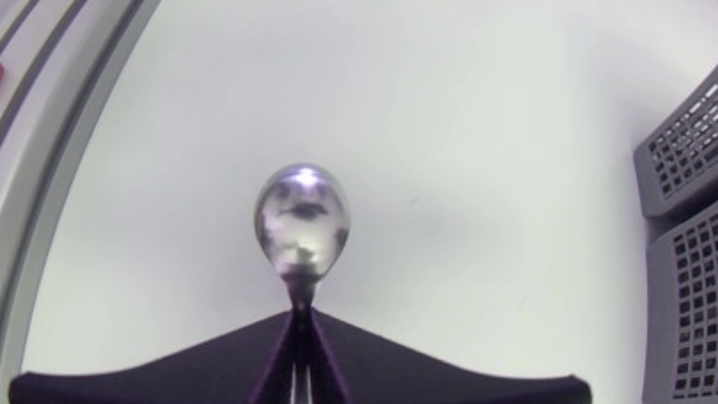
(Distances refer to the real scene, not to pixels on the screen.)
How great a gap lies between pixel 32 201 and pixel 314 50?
152 millimetres

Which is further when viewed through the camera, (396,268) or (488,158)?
(488,158)

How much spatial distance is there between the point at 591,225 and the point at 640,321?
0.187 feet

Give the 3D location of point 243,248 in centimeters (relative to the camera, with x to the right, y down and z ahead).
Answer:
(-4.4, 1.8, 15.0)

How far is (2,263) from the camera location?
0.104m

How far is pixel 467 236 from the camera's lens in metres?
0.165

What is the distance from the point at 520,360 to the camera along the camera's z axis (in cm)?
14.6

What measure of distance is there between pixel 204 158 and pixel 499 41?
181 millimetres

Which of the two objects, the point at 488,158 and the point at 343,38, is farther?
the point at 343,38

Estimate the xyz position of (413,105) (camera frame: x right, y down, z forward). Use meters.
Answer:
(0.027, -0.046, 0.190)

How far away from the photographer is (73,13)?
0.147 m

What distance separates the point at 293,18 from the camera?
20.6cm

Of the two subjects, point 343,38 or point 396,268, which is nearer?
point 396,268

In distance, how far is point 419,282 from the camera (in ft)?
0.506

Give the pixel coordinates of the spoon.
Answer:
(300,220)

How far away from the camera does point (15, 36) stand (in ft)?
0.448

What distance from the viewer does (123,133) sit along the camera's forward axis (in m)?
0.163

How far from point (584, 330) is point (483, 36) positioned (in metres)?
0.171
